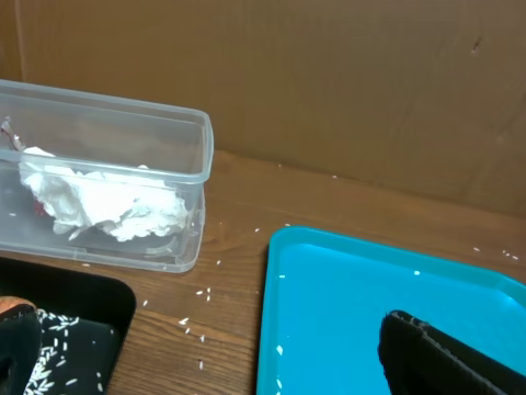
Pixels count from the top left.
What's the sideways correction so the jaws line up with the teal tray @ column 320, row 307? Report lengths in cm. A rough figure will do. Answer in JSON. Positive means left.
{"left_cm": -10}

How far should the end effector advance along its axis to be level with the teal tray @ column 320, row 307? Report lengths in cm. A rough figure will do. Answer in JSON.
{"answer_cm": 18}

